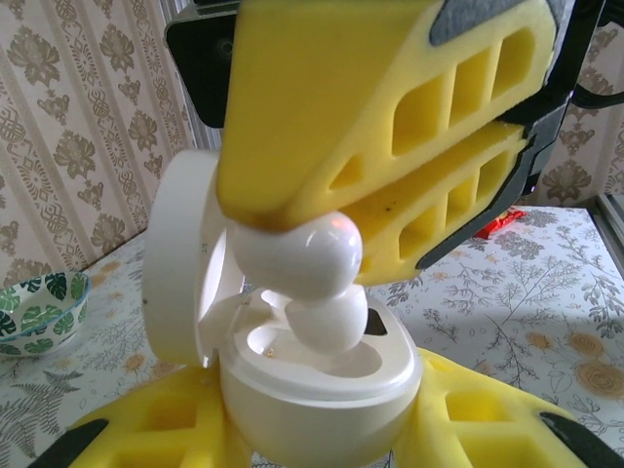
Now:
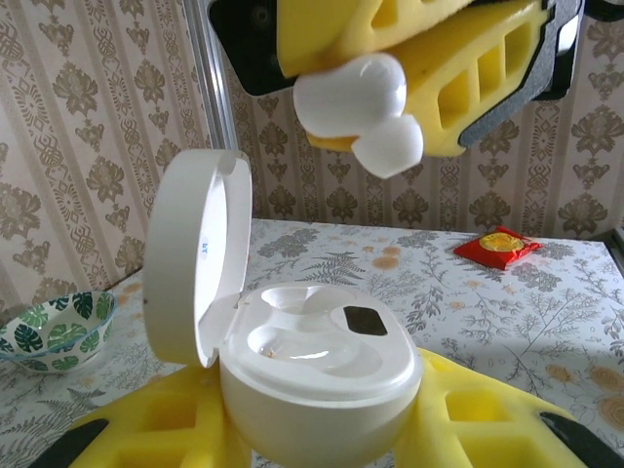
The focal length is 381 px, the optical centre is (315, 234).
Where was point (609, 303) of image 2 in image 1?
[590, 270]
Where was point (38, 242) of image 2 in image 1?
[5, 222]
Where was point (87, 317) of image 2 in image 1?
[61, 298]
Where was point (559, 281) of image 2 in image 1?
[541, 249]
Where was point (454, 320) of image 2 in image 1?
[437, 290]
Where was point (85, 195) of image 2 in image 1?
[53, 172]
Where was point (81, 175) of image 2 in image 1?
[47, 150]
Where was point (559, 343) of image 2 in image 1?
[539, 311]
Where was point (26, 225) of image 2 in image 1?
out of view
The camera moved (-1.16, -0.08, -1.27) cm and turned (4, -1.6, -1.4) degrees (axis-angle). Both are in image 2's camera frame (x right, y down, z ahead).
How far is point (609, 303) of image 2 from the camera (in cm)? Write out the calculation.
Match in image 1: (590, 270)
Lens distortion: small
Without the rotation = (590, 270) rotated by (-4, 1.6, 1.4) degrees = (608, 305)
Parallax in y = 305 − 303 = 2 px, too small to triangulate
Estimated depth ≈ 44.0 cm
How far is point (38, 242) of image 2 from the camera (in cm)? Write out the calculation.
Match in image 1: (5, 222)
Lens distortion: small
Without the rotation = (5, 222) rotated by (-4, 1.6, 1.4) degrees = (22, 241)
Parallax in x = 22 − 38 = -16 px
Pixels from centre = 22 − 315 = -293 px
Depth = (focal length × move right − pixels from centre × move ahead) ÷ parallax = (381 × (-1.16) − (-293) × (-1.27)) ÷ (-16) = (-441.96 − 372.11) ÷ (-16) = -814.07 ÷ (-16) = 50.9 cm
